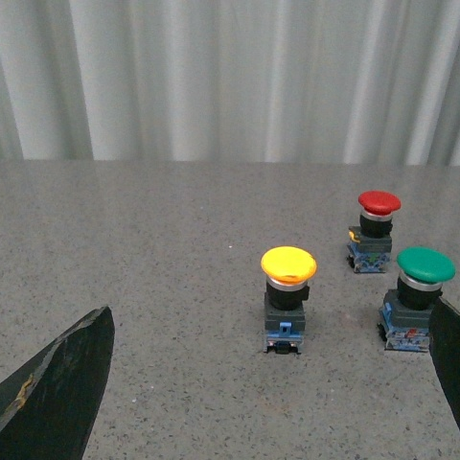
Which side of the green button at pixel 418,297, right or left in the camera view, faces away from the yellow button at pixel 288,299?
right
A vertical line sweeps across the photo from left to right. Which does it reach last, the yellow button at pixel 288,299 or the green button at pixel 418,297?
the green button
